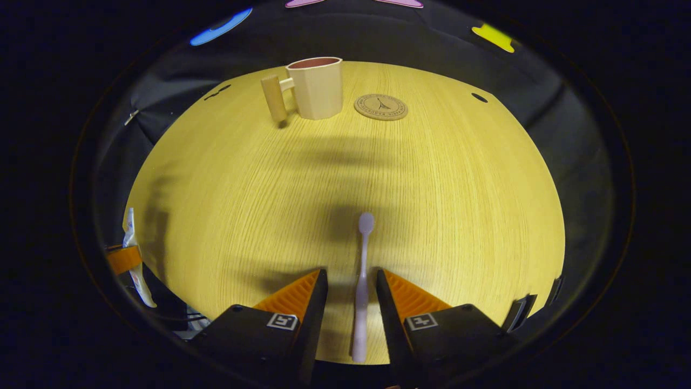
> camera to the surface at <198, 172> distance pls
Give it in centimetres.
19.5
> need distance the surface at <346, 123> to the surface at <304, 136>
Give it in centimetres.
6.1
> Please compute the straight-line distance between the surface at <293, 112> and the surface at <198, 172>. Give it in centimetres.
18.8
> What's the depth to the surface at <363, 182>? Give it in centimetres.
17.5
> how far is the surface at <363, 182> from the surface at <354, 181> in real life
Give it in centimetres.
0.9
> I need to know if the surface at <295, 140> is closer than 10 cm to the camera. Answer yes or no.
no
